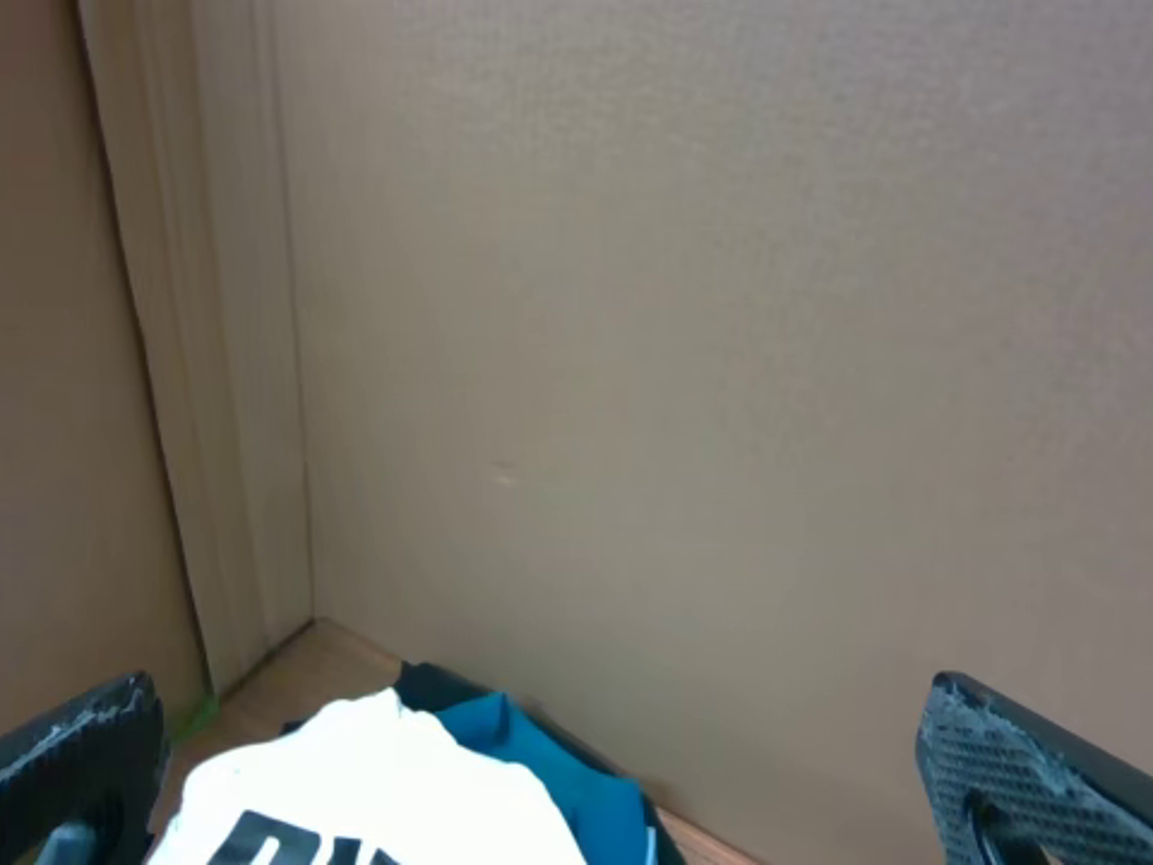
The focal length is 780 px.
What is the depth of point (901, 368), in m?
0.342
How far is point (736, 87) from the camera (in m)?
0.328
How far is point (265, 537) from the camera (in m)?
0.626
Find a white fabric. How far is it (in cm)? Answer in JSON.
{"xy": [368, 777], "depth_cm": 44.9}
